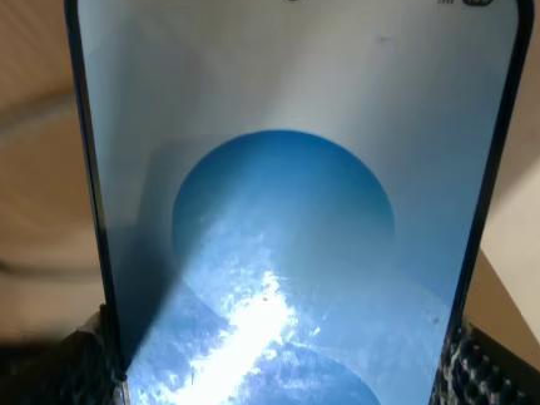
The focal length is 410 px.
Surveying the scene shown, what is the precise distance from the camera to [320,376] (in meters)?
0.094

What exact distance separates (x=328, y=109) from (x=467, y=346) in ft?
0.199

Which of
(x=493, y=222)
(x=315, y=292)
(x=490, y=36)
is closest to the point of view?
(x=490, y=36)

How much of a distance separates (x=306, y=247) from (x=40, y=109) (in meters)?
0.160

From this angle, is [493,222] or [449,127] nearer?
[449,127]

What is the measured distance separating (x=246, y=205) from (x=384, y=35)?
0.039 metres

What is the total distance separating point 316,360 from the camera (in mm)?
93

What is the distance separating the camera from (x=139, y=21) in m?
0.070

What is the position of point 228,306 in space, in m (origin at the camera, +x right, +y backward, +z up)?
(-0.009, -0.089, -0.023)

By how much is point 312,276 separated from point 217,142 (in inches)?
1.33

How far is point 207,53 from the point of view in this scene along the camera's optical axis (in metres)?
0.071

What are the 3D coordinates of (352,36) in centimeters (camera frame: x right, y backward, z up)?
(1.4, -6.8, 2.8)

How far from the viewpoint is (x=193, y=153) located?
0.078 m

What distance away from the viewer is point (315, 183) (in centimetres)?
7.8

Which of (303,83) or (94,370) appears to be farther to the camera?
(94,370)

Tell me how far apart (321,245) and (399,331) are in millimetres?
27

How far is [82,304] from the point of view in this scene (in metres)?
0.436

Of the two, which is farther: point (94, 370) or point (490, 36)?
point (94, 370)

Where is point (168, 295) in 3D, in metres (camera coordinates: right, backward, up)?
(-0.022, -0.089, -0.020)

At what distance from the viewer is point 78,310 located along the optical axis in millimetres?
447

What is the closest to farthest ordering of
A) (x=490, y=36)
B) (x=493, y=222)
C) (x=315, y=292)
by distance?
(x=490, y=36) < (x=315, y=292) < (x=493, y=222)

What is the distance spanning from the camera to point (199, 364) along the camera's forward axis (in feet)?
0.312

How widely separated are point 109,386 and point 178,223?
4.7 cm
